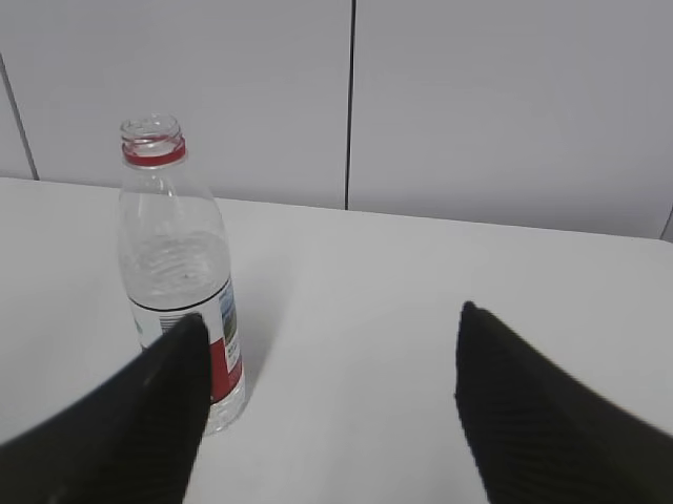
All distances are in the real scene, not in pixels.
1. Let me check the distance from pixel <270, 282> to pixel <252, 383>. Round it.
13 cm
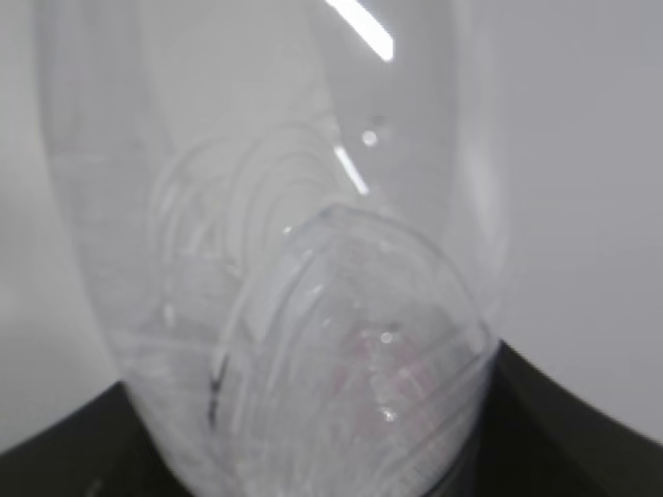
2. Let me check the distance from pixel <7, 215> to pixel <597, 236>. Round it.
31 cm
